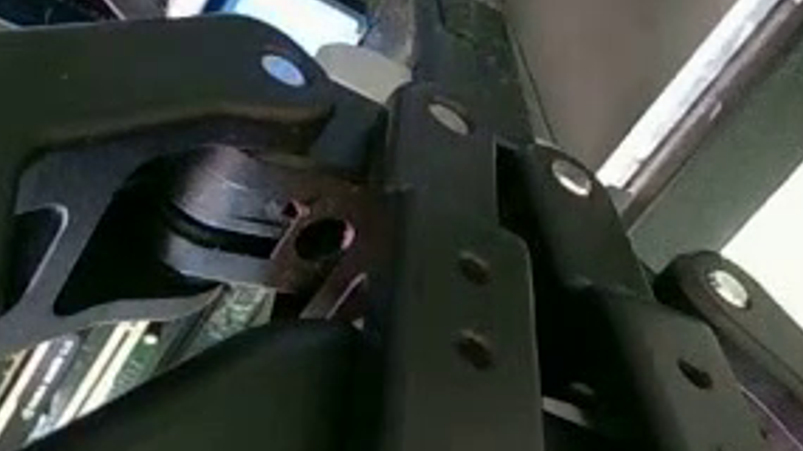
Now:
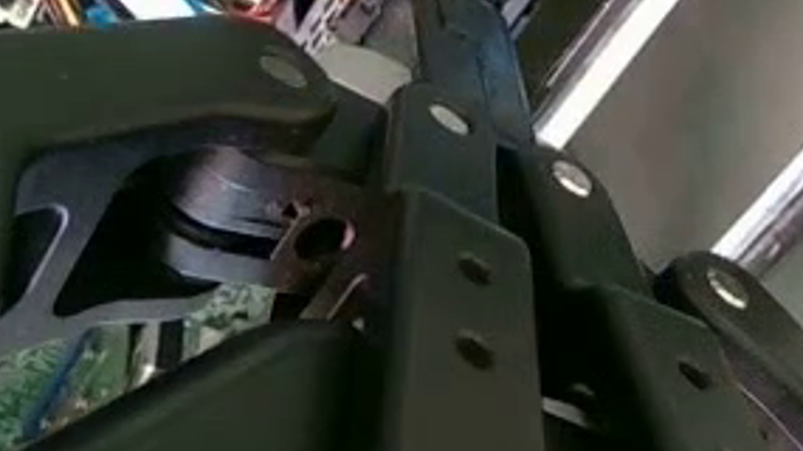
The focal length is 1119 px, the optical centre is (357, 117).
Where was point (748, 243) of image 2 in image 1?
[686, 106]
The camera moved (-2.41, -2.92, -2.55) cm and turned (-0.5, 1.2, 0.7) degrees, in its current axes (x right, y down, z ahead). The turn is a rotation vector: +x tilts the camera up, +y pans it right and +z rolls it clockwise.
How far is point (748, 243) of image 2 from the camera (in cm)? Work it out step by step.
Match in image 1: (686, 106)
Lens distortion: small
Without the rotation = (686, 106) rotated by (0.5, -1.2, -0.7) degrees = (661, 92)
Parallax in y = 92 - 243 = -151 px
Pixels from centre = 92 - 117 = -25 px
Depth = (focal length × move down - pixels from centre × move ahead) / parallax = (1119 × (-2.92) - (-25) × (-2.55)) / (-151) = (-3267.48 - 63.75) / (-151) = -3331.23 / (-151) = 22.1 cm
